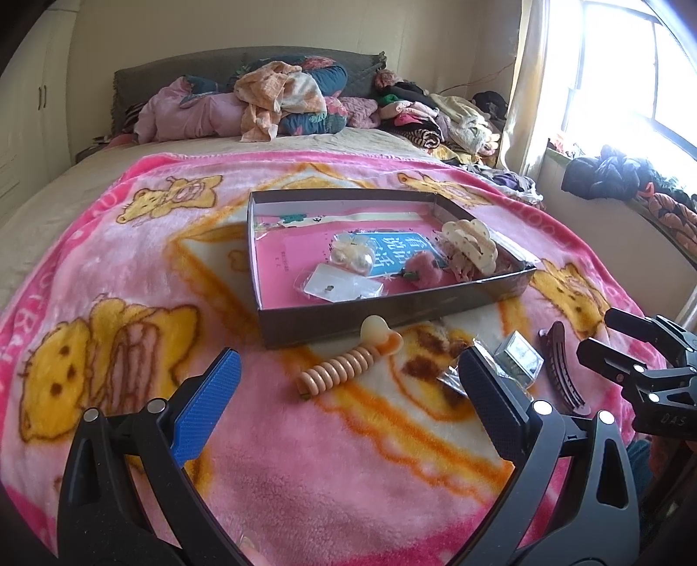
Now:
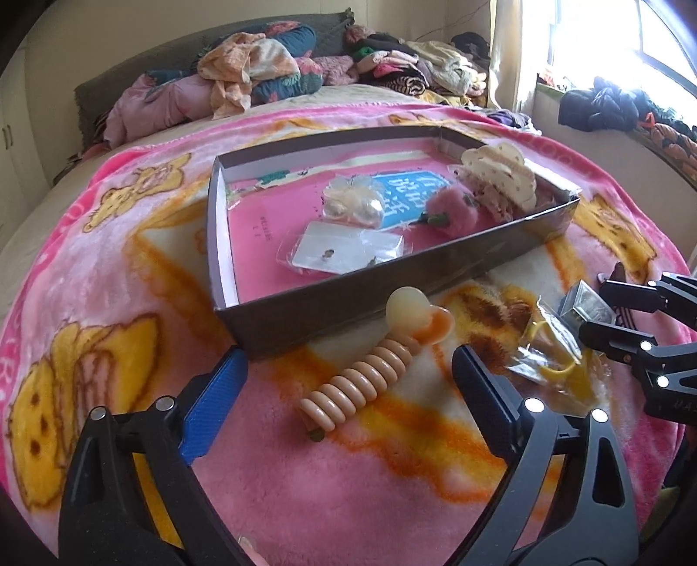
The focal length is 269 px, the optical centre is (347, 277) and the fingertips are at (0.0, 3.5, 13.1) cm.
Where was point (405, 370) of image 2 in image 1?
[367, 368]
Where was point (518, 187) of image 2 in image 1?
[480, 256]
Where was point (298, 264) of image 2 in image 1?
[308, 292]
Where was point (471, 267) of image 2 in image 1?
[429, 312]
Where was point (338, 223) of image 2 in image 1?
[339, 267]
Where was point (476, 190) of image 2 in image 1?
[449, 254]
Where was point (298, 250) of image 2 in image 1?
[309, 282]
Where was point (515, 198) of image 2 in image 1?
[477, 264]
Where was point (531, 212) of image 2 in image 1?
[485, 277]
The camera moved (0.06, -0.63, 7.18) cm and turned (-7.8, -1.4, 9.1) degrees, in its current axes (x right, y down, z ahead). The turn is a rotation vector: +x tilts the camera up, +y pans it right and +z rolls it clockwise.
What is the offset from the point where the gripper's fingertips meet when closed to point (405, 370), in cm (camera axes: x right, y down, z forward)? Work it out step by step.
Match in image 1: (367, 368)
Lens distortion: small
With the camera's turn undone = (367, 368) rotated by (7.8, 1.4, -9.1) degrees = (384, 324)
Disparity in y = 324 - 370 = -46 px
Pixels from centre = 324 - 277 = 47 px
Depth = (focal length * move down - pixels from centre * move ahead) / disparity = (269 * (-0.63) - 47 * 7.18) / (-46) = (-169.47 - 337.46) / (-46) = -506.93 / (-46) = 11.0 cm
Right of the camera ~ 2.5 cm
Down from the camera ~ 4.1 cm
Offset = (right, down, depth) - fingertips = (2.5, 4.1, 11.0) - (0.0, 3.5, 13.1) = (2.5, 0.6, -2.1) cm
If I closed now, would that point be between the fingertips? maybe
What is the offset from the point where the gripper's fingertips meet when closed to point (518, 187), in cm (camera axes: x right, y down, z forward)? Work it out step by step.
Match in image 1: (480, 256)
Lens distortion: too large to triangulate
Estimated depth ~ 17.5 cm
Right of the camera ~ 13.6 cm
Down from the camera ~ -7.1 cm
Offset = (right, down, depth) - fingertips = (13.6, -7.1, 17.5) - (0.0, 3.5, 13.1) = (13.6, -10.6, 4.4) cm
If I closed now, would that point be between the fingertips? no
